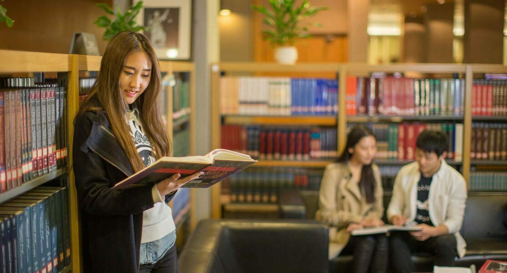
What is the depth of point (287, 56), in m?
4.15
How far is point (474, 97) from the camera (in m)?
3.99
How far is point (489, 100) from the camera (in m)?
3.99
